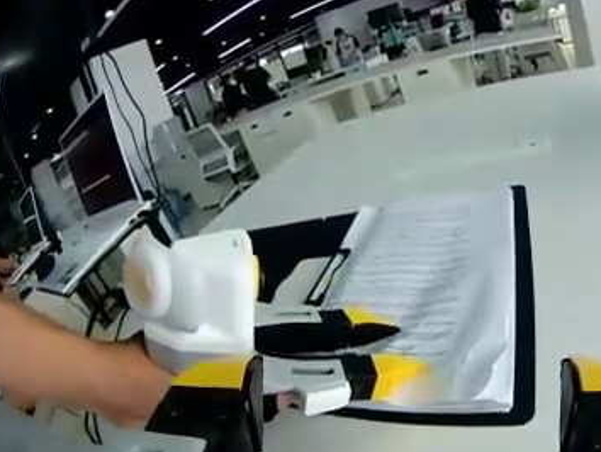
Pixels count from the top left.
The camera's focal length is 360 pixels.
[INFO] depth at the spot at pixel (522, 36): 202.0 centimetres
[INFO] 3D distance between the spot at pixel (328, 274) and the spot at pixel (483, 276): 18.0 centimetres
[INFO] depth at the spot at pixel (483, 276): 28.4 centimetres
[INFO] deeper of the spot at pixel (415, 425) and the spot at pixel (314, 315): the spot at pixel (314, 315)
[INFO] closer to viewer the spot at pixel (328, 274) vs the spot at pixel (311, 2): the spot at pixel (328, 274)
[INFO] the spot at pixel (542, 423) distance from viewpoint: 15.8 centimetres
